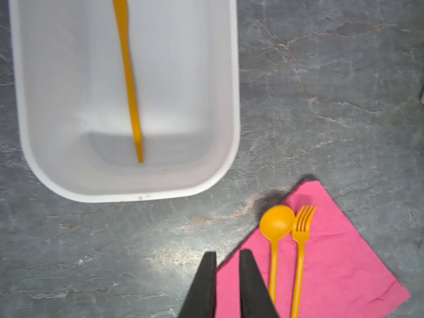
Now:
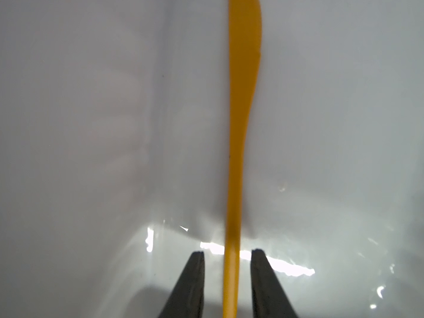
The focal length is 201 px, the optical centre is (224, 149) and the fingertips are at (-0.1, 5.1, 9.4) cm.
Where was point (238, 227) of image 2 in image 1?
[133, 92]
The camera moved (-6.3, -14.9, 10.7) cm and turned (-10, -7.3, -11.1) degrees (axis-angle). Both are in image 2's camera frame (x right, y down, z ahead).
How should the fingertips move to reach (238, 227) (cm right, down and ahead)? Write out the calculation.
Match in image 1: (133, 92)
Lens distortion: small
Corrected for the turn = (133, 92) rotated by (10, 7.3, 11.1) degrees = (173, 41)
Disparity in y = 41 - 227 = -186 px
Pixels from centre = 41 - 149 = -108 px
Depth = (focal length × move down - pixels from centre × move ahead) / disparity = (201 × (-14.9) - (-108) × 10.7) / (-186) = (-2994.9 - (-1155.6)) / (-186) = -1839.3 / (-186) = 9.9 cm
Right of the camera ≈ 0.7 cm
Down from the camera ≈ 3.6 cm
Offset = (right, down, depth) - fingertips = (0.7, 3.6, 9.9) - (-0.1, 5.1, 9.4) = (0.8, -1.5, 0.5) cm
Between the fingers? maybe
